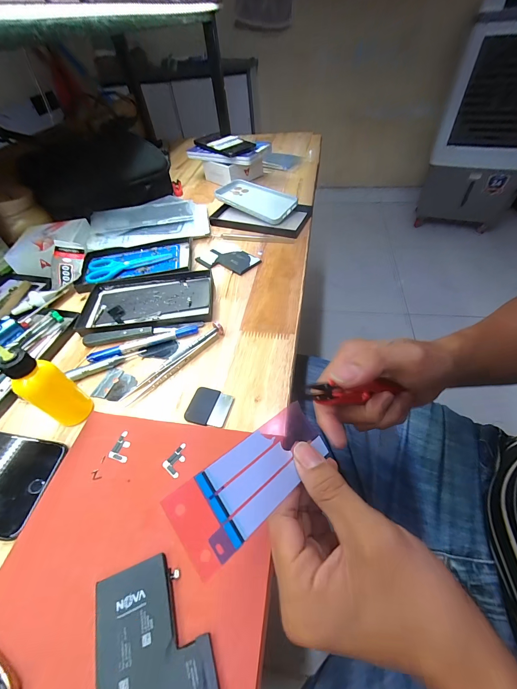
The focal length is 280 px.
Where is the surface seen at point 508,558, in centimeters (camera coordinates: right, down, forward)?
(26.1, 22.4, 29.2)

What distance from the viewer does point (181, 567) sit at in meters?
0.202

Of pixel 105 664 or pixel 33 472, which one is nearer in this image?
pixel 105 664

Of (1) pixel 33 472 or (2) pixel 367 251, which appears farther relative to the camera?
(2) pixel 367 251

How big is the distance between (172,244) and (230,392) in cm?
31.4

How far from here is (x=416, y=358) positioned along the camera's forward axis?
0.197 metres

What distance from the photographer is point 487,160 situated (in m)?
1.195

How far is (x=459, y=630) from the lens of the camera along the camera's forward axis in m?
0.123

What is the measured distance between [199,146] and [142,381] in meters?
0.570

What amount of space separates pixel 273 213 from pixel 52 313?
423 millimetres

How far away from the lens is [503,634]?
26.3 cm

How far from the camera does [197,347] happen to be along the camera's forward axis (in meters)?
0.335

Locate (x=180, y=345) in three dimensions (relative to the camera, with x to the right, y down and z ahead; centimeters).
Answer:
(-9.6, 0.1, 35.1)

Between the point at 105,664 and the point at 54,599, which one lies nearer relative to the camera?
the point at 105,664

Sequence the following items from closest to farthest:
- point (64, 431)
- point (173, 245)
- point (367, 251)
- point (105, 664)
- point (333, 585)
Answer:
point (333, 585) → point (105, 664) → point (64, 431) → point (173, 245) → point (367, 251)

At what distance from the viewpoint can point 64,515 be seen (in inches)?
9.05

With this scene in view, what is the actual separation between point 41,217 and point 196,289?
1.058ft

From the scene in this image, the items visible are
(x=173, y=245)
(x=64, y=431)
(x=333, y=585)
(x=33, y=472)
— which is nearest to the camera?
(x=333, y=585)

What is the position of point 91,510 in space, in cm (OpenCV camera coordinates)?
(-13.4, 13.3, 23.0)

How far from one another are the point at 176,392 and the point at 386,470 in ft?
1.020

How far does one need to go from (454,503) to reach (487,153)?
147.6 centimetres

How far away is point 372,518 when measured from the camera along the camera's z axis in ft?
0.473

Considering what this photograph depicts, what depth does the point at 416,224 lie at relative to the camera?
5.307 feet
